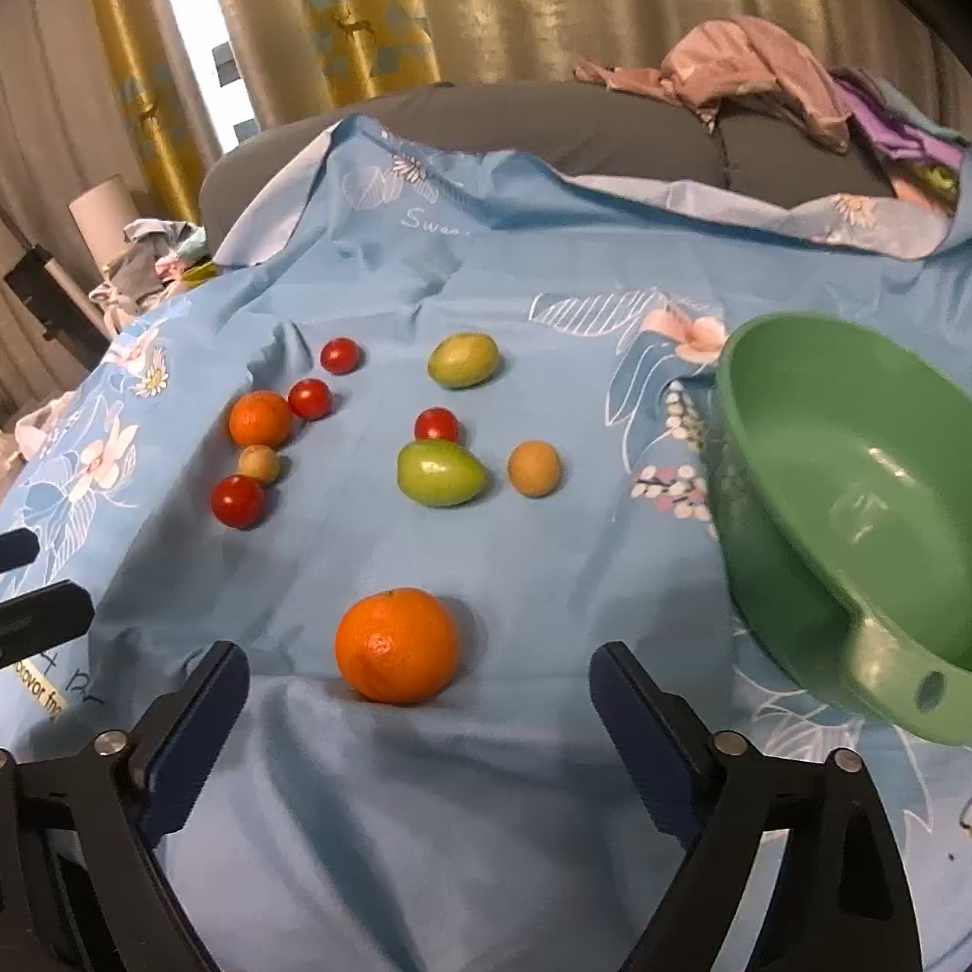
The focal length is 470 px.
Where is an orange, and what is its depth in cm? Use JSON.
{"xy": [397, 644], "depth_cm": 15.3}
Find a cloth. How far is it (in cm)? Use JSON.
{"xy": [422, 832], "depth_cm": 13.3}
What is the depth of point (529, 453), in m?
0.22
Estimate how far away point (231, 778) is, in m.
0.14
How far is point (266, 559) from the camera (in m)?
0.24
